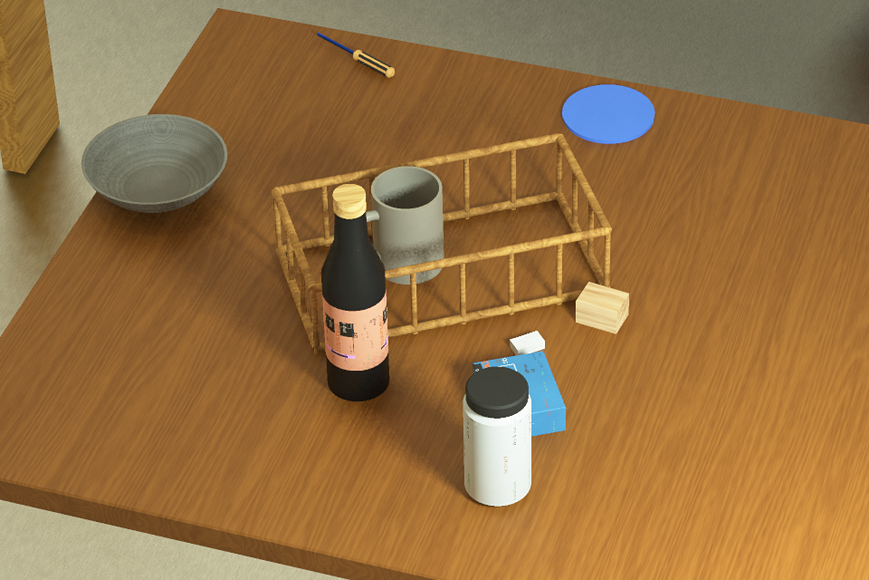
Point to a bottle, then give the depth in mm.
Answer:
(354,304), 2717 mm

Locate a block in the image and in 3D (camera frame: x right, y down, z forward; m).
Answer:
[602,307], at (0.164, 0.017, 2.852)

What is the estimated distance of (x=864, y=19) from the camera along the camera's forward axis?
4.836 metres

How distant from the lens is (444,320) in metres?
2.870

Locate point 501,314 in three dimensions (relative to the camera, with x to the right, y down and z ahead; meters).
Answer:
(0.066, 0.025, 2.884)

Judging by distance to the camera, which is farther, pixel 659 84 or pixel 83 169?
pixel 659 84

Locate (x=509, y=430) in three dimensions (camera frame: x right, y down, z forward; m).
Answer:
(0.067, 0.126, 2.619)

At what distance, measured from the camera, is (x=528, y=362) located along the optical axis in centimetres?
278.9

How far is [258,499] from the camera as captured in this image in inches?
106.29

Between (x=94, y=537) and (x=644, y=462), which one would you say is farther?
(x=94, y=537)

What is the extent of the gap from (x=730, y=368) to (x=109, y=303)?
2.038ft

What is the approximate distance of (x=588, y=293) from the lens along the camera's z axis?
2869mm

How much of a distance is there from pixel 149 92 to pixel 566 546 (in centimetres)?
222.5

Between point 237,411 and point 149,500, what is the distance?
14.0 centimetres

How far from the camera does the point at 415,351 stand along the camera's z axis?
2851mm

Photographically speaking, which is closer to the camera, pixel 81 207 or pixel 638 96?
pixel 638 96

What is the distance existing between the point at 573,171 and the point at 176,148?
0.440m

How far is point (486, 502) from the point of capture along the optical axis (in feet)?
8.788

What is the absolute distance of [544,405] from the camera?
274.4 cm
